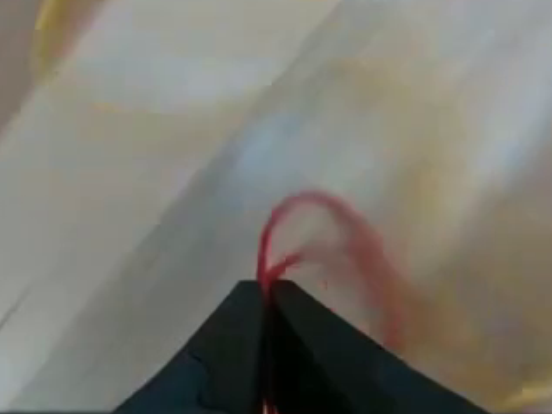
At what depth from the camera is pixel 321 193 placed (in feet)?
0.443

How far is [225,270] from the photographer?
0.134m

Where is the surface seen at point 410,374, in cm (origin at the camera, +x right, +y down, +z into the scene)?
(1.6, 2.0, 7.0)

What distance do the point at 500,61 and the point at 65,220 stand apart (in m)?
0.111

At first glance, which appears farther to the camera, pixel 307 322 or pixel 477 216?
pixel 477 216

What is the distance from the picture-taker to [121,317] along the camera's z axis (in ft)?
0.438

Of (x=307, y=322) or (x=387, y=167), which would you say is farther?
(x=387, y=167)

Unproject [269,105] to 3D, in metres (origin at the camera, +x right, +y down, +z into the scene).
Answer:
(-0.002, -0.025, 0.137)

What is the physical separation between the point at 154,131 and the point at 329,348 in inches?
3.16

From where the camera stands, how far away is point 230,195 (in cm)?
13.5

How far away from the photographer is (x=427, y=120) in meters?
0.136

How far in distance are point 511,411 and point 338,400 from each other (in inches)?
3.17

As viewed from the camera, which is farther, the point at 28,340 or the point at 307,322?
the point at 28,340

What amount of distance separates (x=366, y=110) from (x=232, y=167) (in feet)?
0.113

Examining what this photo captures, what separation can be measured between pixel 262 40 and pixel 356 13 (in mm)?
24

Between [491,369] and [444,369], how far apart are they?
0.033 feet

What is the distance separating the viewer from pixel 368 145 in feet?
0.445

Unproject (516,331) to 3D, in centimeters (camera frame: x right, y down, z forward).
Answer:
(5.3, 2.8, 13.1)

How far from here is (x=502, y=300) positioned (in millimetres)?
132

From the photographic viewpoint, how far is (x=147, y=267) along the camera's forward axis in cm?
13.4

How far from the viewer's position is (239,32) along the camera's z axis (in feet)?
0.457
